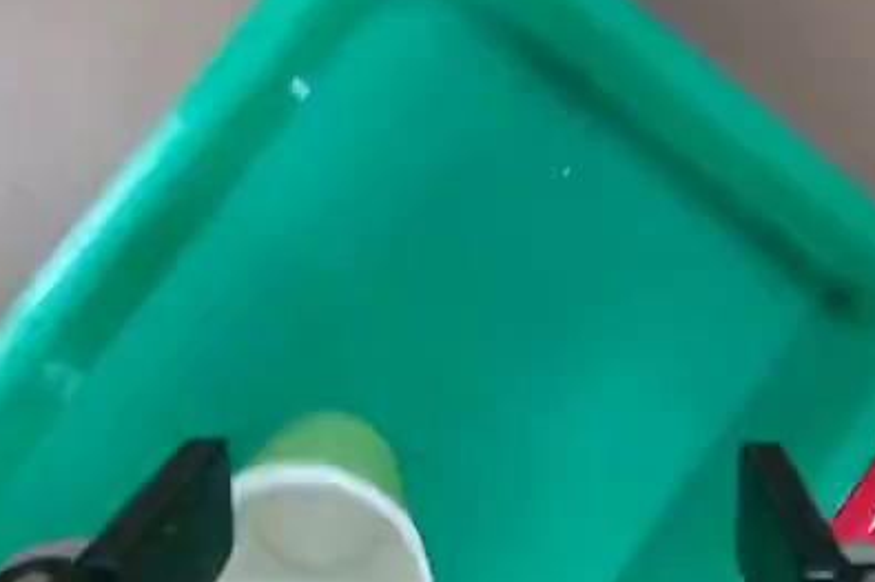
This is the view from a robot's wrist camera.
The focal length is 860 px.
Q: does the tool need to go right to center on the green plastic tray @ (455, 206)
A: No
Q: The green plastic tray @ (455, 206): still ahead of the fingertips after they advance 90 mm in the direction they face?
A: Yes
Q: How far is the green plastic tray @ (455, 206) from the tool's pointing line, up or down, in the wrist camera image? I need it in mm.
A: 19 up
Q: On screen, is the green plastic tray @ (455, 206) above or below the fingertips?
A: Above
